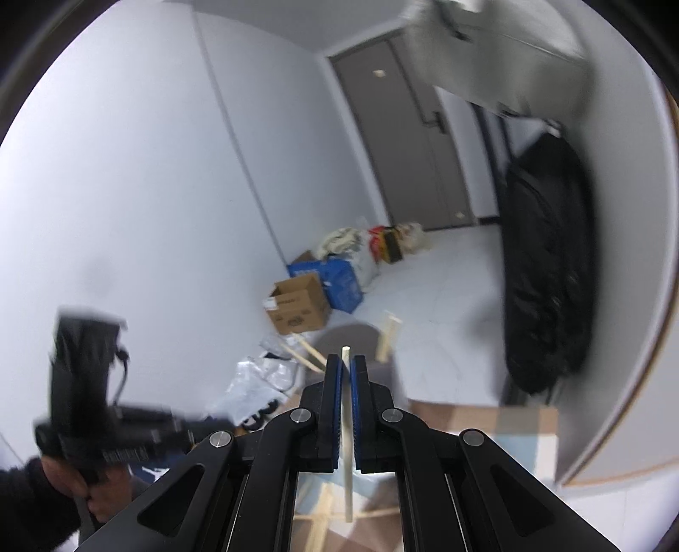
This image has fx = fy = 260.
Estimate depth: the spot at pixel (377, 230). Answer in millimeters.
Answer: approximately 1939 mm
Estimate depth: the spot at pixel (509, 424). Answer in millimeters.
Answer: approximately 262 mm
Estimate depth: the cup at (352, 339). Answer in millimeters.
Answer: approximately 295 mm
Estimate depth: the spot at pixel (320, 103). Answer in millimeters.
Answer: approximately 1810 mm
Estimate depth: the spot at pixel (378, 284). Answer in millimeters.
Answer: approximately 1743 mm
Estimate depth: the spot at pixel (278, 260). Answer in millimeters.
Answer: approximately 1411 mm
